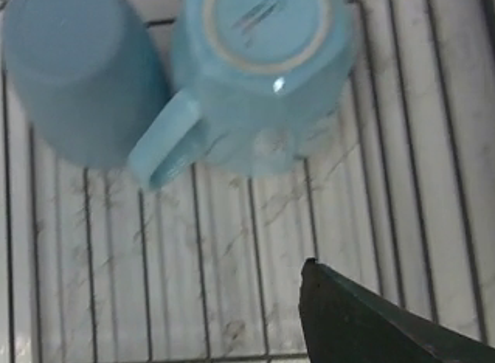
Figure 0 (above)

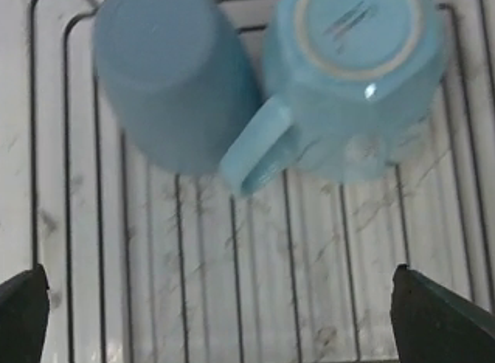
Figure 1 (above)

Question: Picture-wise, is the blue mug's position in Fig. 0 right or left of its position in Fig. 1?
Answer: Left

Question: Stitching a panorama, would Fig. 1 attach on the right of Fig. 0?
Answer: No

